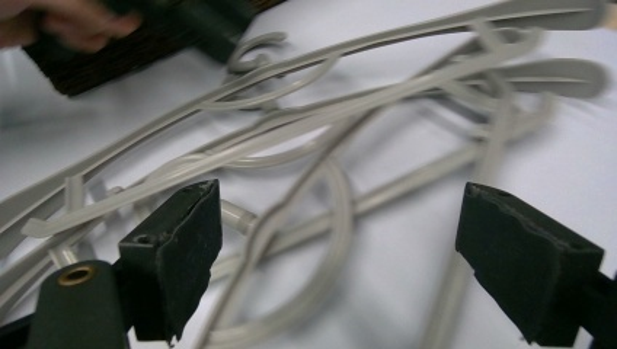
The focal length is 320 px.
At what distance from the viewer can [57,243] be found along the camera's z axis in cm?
19.3

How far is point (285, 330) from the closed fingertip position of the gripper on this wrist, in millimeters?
90

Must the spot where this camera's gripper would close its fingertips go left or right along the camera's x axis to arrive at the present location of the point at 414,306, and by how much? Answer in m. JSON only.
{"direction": "right", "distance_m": 0.045}

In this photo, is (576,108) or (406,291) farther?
(576,108)

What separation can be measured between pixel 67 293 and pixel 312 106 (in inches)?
8.43

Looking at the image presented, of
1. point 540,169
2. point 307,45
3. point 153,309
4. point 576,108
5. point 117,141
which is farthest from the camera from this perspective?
point 307,45

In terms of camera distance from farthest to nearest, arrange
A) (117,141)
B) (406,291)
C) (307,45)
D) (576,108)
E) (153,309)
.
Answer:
(307,45) → (117,141) → (576,108) → (406,291) → (153,309)

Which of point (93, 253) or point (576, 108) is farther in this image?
point (576, 108)

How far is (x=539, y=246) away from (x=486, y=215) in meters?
0.017

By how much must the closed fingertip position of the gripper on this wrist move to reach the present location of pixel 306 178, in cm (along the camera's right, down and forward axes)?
(-1.0, -0.4, 9.9)

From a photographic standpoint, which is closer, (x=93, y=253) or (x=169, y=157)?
(x=93, y=253)

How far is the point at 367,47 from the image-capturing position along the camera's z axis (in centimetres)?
28.0

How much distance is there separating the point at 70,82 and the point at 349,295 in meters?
0.305

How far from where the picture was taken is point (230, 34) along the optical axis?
199 millimetres

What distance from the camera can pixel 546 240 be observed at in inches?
2.56

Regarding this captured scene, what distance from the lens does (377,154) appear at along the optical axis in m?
0.219

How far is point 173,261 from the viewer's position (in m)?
0.068

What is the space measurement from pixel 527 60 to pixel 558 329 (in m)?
0.267

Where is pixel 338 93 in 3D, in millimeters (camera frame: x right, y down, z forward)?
(25, -66, 261)

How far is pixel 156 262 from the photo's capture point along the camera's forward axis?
6.3 cm

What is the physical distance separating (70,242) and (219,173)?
9.9 cm

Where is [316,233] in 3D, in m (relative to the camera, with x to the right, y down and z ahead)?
(0.005, 0.034, 0.185)

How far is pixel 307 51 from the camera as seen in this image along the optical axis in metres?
0.303

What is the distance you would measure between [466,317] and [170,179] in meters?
0.188

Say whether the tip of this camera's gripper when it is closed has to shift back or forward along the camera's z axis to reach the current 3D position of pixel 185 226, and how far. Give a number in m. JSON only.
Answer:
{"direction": "back", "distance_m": 0.040}

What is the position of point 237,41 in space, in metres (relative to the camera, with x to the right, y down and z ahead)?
(-0.045, -0.085, 0.201)

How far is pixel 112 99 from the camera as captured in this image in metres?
0.292
